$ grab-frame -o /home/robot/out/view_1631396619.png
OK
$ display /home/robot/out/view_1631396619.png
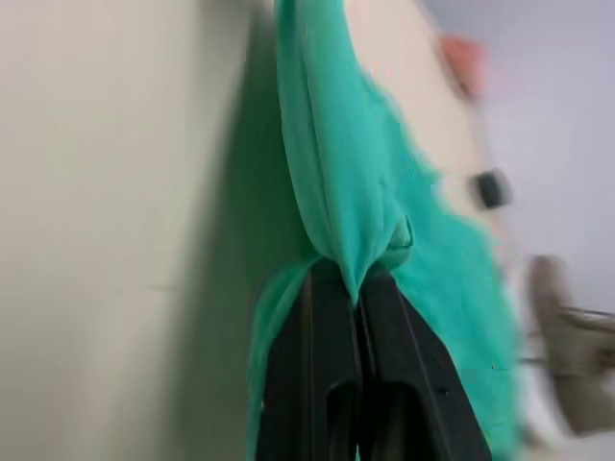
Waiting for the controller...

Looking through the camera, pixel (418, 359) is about 6.3 cm away.
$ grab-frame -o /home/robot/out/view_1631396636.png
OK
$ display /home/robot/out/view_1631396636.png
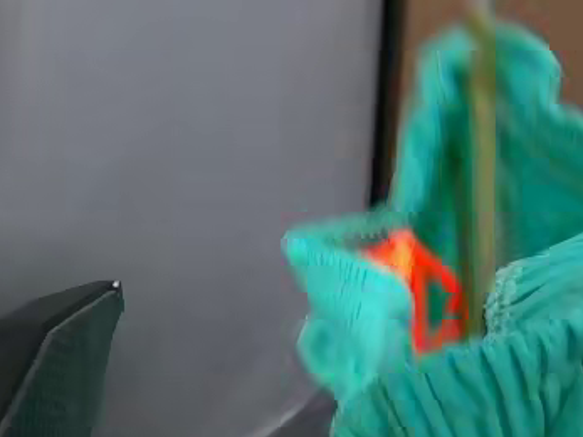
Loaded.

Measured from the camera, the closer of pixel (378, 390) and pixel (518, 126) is pixel (378, 390).
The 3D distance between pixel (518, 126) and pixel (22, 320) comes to 9.8 cm.
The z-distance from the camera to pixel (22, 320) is 8.2 cm.
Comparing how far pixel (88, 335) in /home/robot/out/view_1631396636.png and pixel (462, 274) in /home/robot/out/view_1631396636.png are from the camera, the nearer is pixel (88, 335) in /home/robot/out/view_1631396636.png.
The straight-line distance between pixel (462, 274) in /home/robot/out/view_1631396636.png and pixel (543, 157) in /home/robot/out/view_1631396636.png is 2.8 cm.
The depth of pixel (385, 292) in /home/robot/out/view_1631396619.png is 7.5 cm.
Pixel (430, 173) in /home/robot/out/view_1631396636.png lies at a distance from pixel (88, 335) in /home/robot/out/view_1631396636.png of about 7.8 cm.
